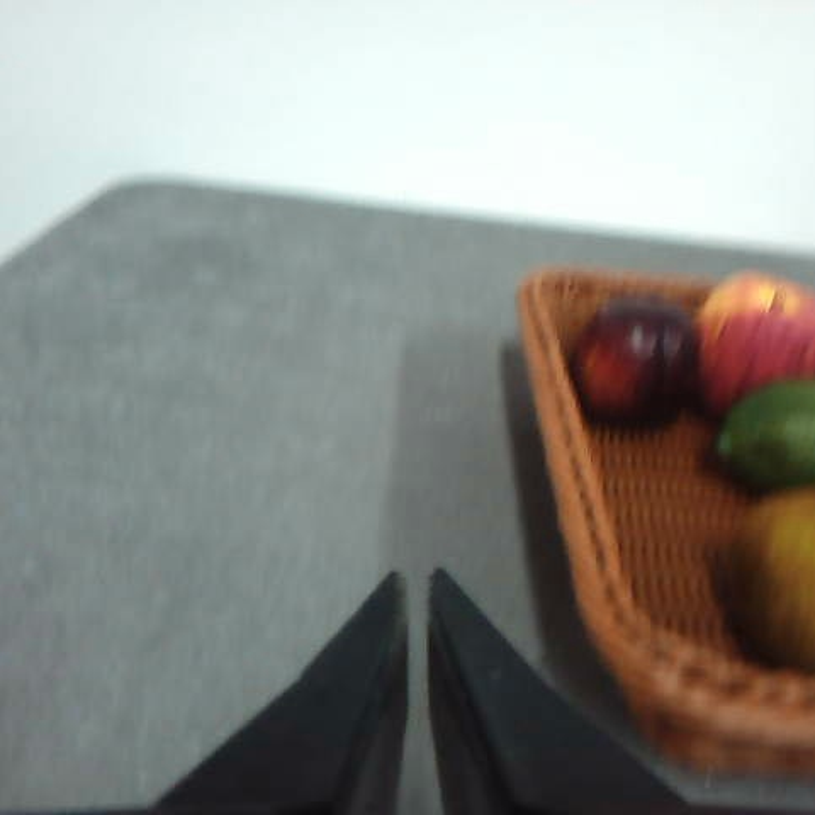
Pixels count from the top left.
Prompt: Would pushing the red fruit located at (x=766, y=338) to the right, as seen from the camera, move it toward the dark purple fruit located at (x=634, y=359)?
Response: No

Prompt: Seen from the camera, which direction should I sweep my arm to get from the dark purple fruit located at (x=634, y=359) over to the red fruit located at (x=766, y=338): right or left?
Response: Right

